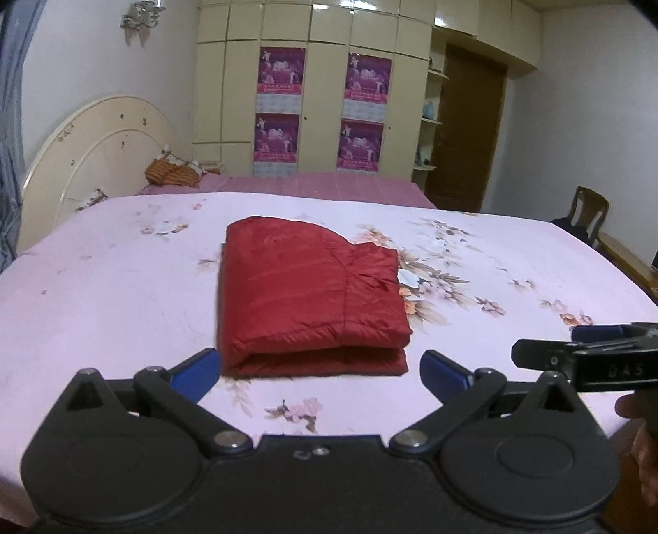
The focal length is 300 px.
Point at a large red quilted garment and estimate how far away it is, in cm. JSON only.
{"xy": [309, 303], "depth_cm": 32.8}
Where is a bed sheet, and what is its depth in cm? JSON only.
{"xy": [117, 291], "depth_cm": 39.2}
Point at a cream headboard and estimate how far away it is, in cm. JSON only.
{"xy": [106, 145], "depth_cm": 109.3}
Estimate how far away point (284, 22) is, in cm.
187.9
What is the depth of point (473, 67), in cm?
240.6
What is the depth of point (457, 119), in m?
2.762
